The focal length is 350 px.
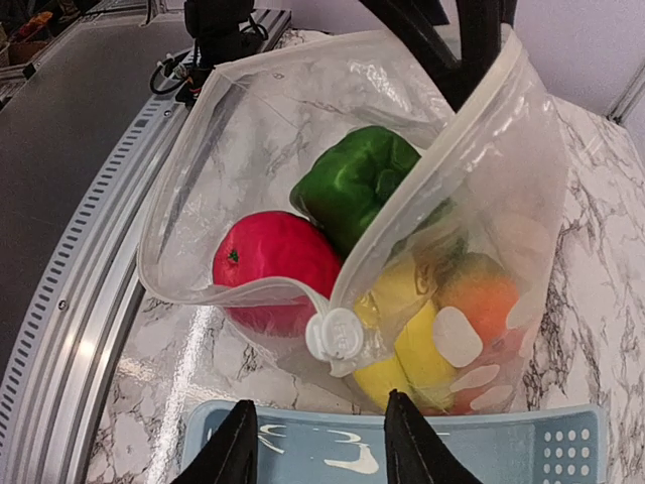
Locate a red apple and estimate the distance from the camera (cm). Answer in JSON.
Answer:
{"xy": [273, 262], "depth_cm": 17.2}

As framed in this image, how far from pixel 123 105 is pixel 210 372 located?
40.1 cm

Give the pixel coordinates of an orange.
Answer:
(483,292)

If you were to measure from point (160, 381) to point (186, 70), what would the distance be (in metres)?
0.408

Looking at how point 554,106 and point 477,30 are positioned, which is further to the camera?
point 554,106

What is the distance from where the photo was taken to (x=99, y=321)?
284mm

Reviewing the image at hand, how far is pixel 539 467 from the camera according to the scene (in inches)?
8.57

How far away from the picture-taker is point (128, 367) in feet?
0.872

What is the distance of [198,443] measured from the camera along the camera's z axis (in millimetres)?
173

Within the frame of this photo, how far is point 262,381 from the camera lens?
269 mm

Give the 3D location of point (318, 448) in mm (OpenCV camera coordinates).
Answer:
(4, 165, 242)

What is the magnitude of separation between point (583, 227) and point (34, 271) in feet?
2.187

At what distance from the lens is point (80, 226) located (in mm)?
333

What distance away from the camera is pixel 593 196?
0.384 meters

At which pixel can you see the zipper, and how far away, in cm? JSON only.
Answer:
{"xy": [443, 162], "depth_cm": 8.3}

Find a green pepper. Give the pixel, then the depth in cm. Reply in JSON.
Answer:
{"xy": [353, 182], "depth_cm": 17.5}

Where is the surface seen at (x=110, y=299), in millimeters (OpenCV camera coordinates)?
(-199, 59, 295)

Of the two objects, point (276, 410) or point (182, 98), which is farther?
point (182, 98)

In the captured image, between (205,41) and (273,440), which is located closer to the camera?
(273,440)

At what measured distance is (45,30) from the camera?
6.067 feet

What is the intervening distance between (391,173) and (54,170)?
441 millimetres
